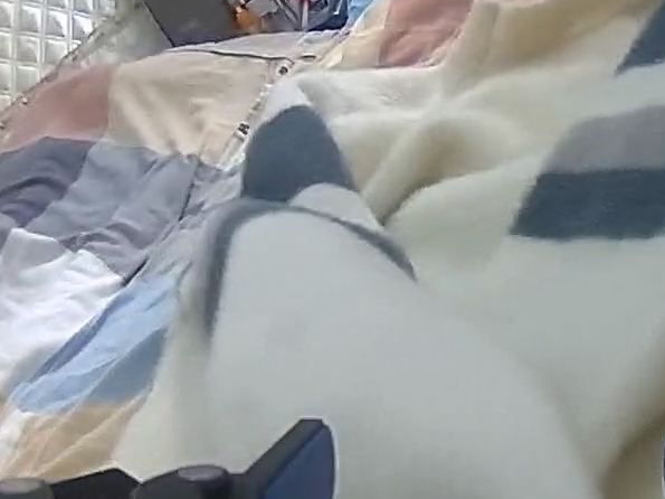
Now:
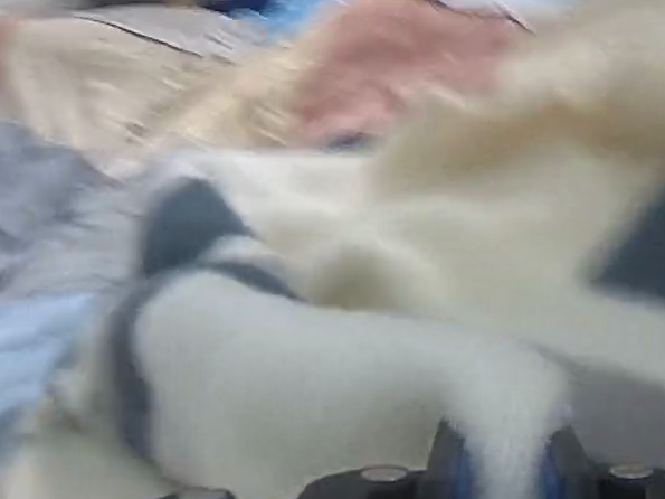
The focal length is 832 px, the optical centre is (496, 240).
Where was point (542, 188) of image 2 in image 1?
[588, 48]
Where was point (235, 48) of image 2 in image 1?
[316, 48]
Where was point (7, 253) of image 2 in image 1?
[141, 247]
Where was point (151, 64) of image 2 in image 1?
[246, 75]
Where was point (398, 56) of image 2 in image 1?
[454, 5]
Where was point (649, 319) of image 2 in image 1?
out of view
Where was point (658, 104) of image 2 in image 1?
out of view
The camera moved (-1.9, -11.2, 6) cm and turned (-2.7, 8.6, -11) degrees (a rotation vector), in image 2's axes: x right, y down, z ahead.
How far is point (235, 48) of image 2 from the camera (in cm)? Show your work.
In image 1: (316, 48)
Lens distortion: too large to triangulate
Depth by eye ≈ 79.6 cm
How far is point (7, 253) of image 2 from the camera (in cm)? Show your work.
In image 1: (141, 247)
Lens distortion: too large to triangulate
Depth by eye ≈ 62.0 cm
